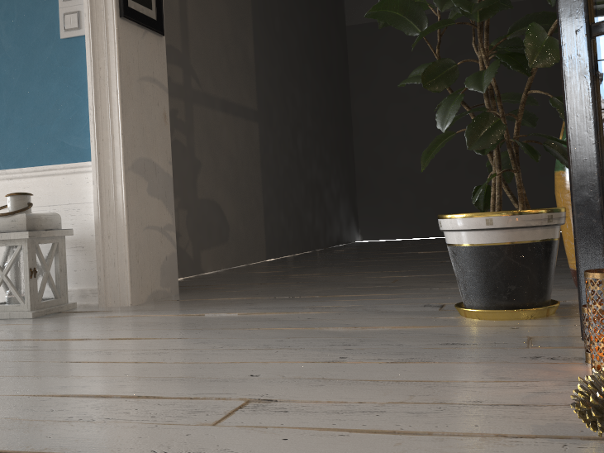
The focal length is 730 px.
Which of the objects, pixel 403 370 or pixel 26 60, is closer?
pixel 403 370

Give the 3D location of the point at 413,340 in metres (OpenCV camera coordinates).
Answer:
(0.27, 0.27, 1.78)

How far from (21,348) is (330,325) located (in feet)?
2.82

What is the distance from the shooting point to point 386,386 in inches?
52.1

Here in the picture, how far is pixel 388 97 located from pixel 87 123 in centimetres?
608

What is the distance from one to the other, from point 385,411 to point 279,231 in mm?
4912

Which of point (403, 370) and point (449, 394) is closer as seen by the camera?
point (449, 394)

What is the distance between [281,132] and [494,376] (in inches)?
198

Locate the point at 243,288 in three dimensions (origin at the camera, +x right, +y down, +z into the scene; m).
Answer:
(-0.28, 0.29, 3.46)

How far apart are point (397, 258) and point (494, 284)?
9.88 feet

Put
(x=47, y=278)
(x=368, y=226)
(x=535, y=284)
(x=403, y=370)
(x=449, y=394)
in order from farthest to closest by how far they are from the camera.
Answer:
(x=368, y=226) > (x=47, y=278) > (x=535, y=284) > (x=403, y=370) > (x=449, y=394)

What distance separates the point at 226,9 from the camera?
17.1ft

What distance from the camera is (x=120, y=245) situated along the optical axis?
295 cm

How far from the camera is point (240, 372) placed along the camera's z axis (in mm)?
1519

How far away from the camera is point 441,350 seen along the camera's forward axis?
1.62m

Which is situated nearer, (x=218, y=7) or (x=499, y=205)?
(x=499, y=205)

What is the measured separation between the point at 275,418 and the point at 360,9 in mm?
8171

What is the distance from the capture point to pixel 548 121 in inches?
321

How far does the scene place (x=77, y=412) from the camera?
1.26 metres

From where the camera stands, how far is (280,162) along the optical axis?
6.17m

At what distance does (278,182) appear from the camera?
608cm

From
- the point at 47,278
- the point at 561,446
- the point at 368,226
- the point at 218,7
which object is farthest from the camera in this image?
the point at 368,226

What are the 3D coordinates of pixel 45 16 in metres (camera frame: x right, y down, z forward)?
(-1.09, -0.90, 3.06)
